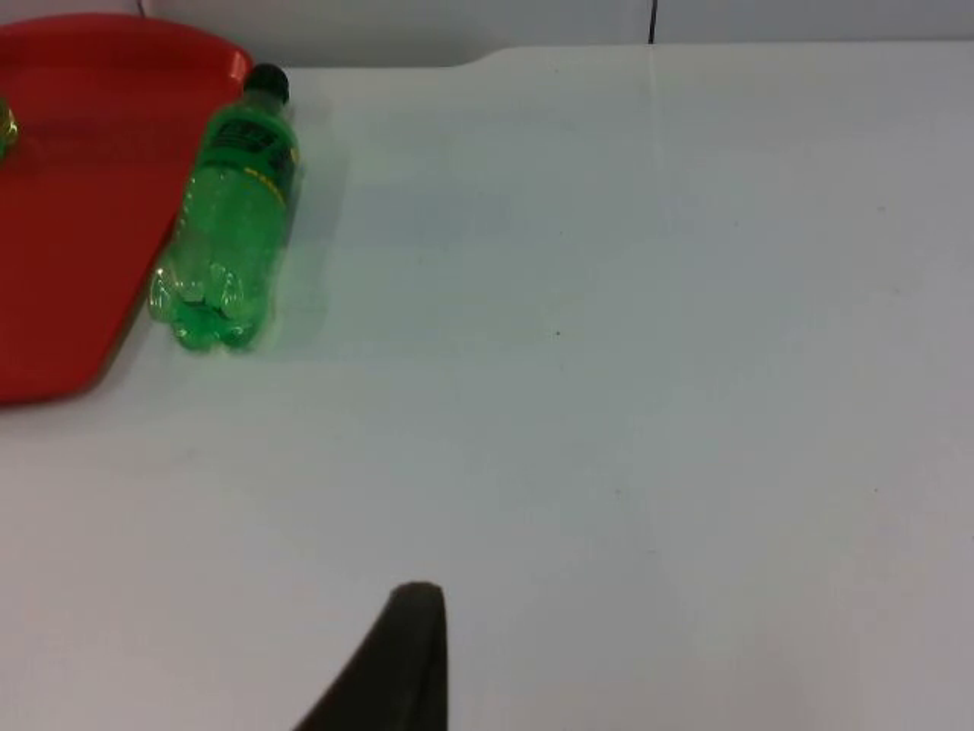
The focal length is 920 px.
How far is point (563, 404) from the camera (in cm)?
50.1
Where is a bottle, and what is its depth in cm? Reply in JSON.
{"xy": [210, 288], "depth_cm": 50.5}
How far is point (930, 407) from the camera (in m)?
0.492
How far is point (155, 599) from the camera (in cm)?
43.5
